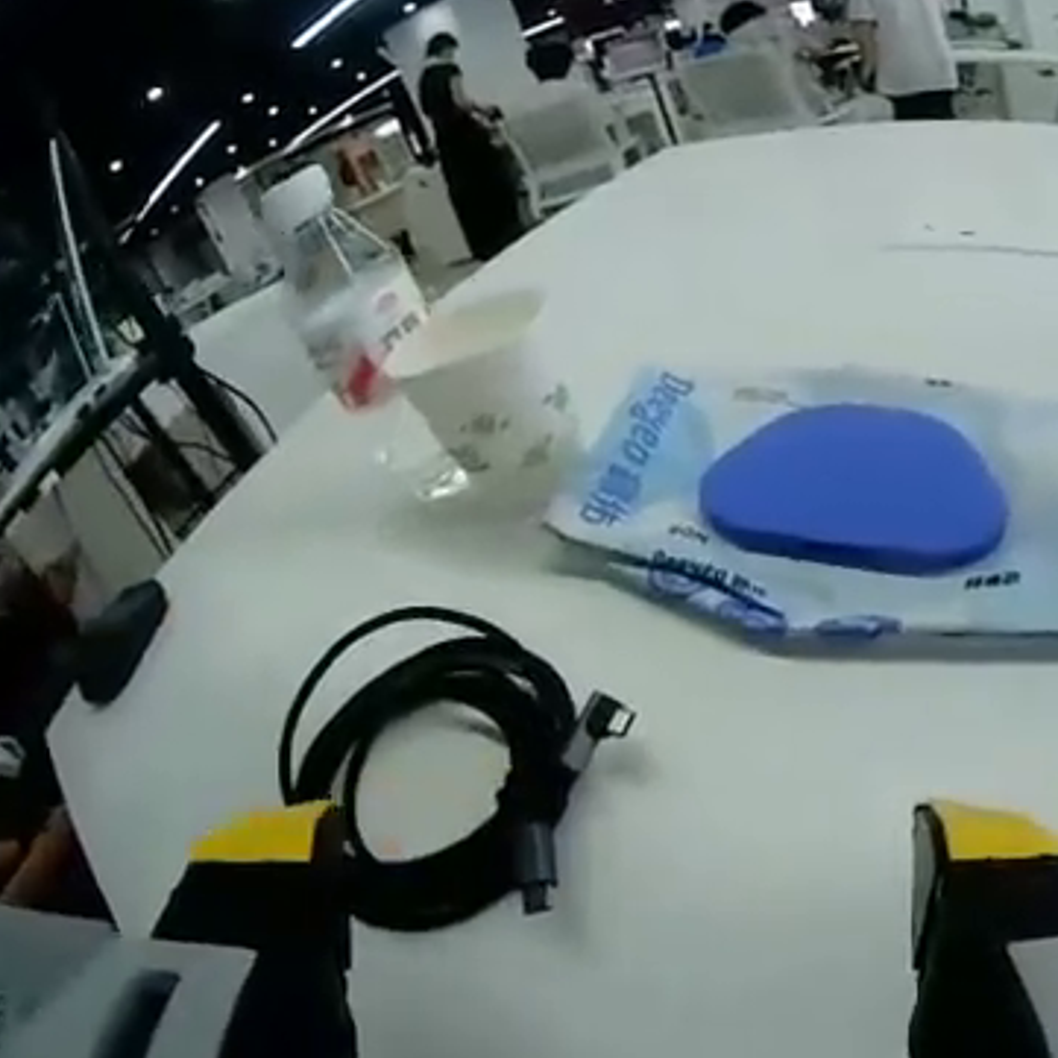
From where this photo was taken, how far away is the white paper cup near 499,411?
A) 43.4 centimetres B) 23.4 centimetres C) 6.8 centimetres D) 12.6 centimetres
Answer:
B)
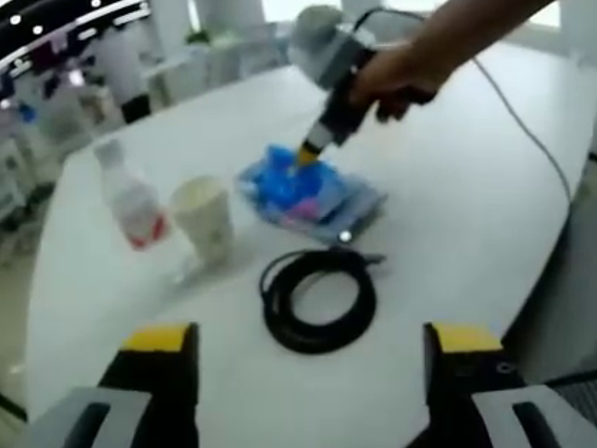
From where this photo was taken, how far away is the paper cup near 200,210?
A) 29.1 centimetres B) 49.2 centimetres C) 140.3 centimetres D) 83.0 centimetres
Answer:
A)
